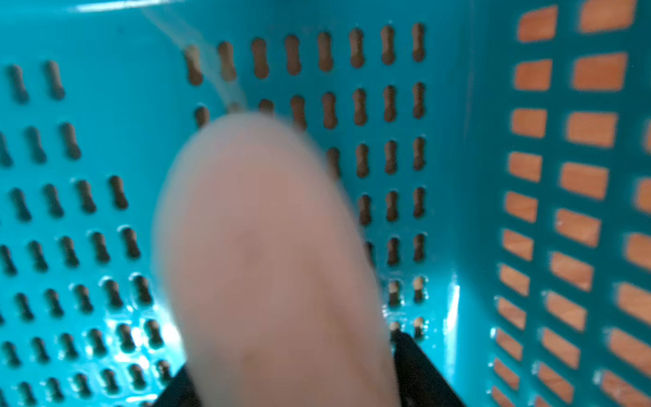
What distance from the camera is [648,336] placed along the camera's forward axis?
6.8cm

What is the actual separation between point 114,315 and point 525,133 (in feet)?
0.435

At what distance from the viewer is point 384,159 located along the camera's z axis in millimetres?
96

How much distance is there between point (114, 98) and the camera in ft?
0.258

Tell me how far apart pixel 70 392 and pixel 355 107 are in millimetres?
132

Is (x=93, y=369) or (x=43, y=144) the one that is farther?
(x=93, y=369)

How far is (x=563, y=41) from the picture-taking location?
0.068 metres

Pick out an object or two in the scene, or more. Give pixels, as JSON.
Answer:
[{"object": "white cucumber", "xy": [273, 251]}]

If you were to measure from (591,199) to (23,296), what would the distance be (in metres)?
0.159

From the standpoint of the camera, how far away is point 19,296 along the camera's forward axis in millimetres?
95

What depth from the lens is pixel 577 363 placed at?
0.085 meters

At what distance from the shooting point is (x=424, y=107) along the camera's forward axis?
9.3 centimetres

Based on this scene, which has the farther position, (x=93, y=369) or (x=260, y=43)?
(x=93, y=369)

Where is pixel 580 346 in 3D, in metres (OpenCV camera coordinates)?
(0.061, 0.032, 0.082)

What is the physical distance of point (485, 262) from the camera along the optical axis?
106 millimetres

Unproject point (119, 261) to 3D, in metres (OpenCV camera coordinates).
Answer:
(-0.064, 0.017, 0.094)

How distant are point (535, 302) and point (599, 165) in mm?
40

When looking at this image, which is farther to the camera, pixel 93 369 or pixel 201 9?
pixel 93 369
